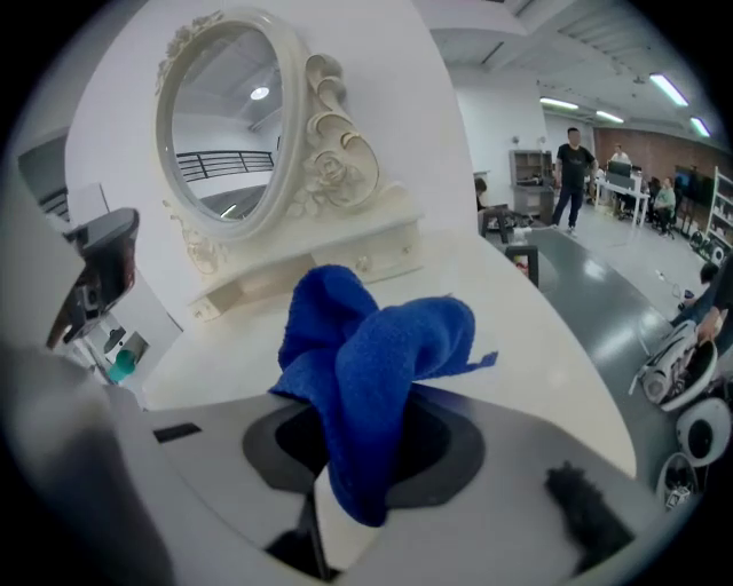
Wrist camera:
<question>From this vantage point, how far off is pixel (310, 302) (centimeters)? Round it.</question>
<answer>About 10 cm.</answer>
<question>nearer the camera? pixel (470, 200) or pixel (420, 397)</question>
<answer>Pixel (420, 397).</answer>
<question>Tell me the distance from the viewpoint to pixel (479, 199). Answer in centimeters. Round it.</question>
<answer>About 191 cm.</answer>
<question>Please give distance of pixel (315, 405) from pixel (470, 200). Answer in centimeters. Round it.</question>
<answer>About 43 cm.</answer>
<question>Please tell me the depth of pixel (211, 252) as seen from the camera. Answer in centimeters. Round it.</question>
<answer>About 42 cm.</answer>
